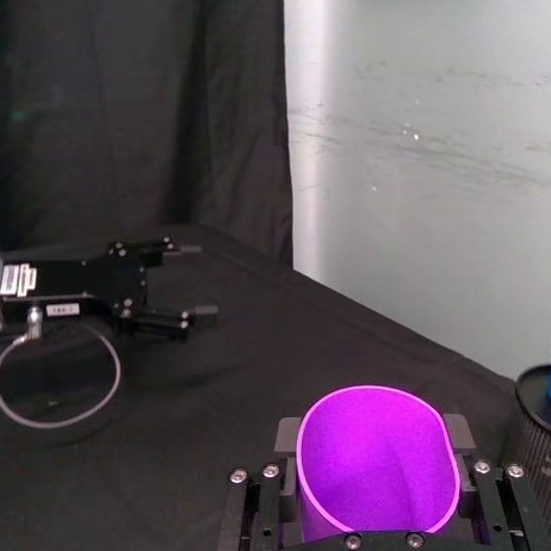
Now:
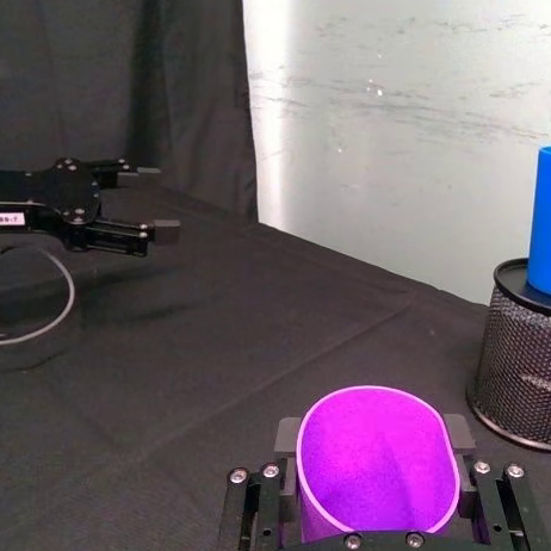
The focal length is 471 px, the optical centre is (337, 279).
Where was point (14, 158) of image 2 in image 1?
[68, 200]
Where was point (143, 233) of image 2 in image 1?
[184, 322]
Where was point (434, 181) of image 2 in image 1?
[468, 227]
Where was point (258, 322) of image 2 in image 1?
[288, 393]
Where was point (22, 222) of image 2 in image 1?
[76, 311]
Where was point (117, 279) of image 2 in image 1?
[158, 338]
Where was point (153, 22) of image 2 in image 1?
[199, 69]
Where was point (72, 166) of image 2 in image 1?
[122, 250]
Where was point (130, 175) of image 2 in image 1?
[174, 255]
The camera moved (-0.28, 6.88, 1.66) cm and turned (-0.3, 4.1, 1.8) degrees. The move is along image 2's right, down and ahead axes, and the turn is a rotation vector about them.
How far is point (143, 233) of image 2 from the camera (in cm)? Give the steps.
In image 1: (184, 322)
Lens distortion: small
Without the rotation = (184, 322) rotated by (0.3, -4.1, -1.8) degrees = (147, 326)
Shift in y = 326 - 233 = 93 px
Pixels from centre = 326 - 279 = 47 px
Depth = (focal length * move down - pixels from centre * move ahead) / shift = (471 * 6.88 - 47 * 1.66) / 93 = (3240.48 - 78.02) / 93 = 3162.46 / 93 = 34.0 cm
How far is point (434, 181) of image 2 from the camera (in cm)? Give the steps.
In image 1: (468, 227)
Lens distortion: small
Without the rotation = (468, 227) rotated by (0.3, -4.1, -1.8) degrees = (431, 222)
Shift in y = 222 - 181 = 41 px
Pixels from centre = 222 - 279 = -57 px
Depth = (focal length * move down - pixels from centre * move ahead) / shift = (471 * 6.88 - (-57) * 1.66) / 41 = (3240.48 - (-94.62)) / 41 = 3335.1 / 41 = 81.3 cm
